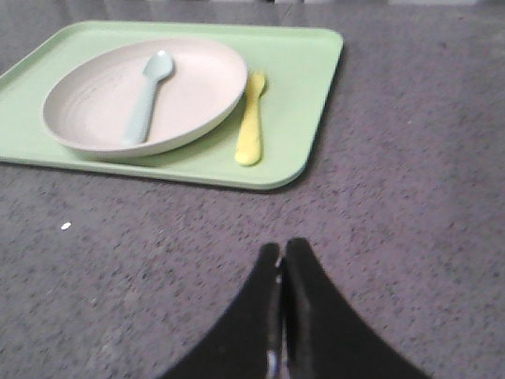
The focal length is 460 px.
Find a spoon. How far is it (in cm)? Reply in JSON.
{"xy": [158, 68], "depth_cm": 51.1}
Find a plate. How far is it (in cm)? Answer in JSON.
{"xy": [88, 108], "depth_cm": 47.2}
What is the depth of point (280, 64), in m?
0.524
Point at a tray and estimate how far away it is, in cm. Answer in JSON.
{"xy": [298, 57], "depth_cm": 53.2}
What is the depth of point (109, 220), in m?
0.358
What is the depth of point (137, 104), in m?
0.459
